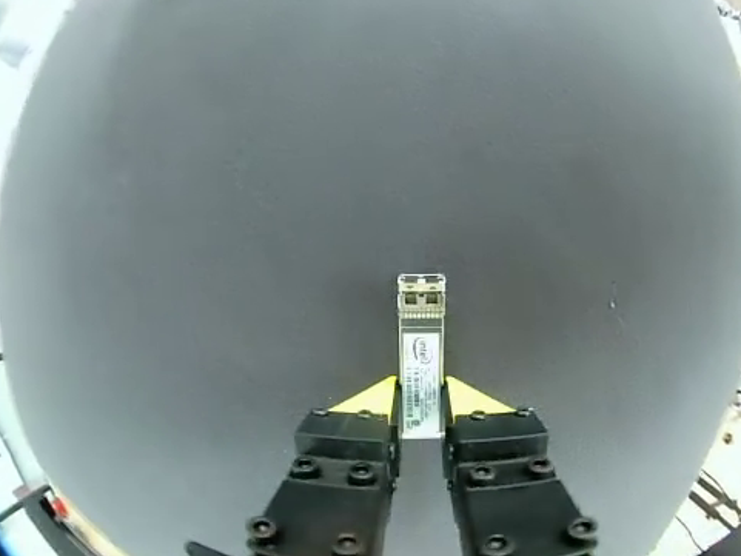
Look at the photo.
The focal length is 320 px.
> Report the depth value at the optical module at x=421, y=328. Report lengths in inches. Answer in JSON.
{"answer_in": 4.0}
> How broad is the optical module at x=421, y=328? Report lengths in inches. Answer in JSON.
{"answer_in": 0.5}
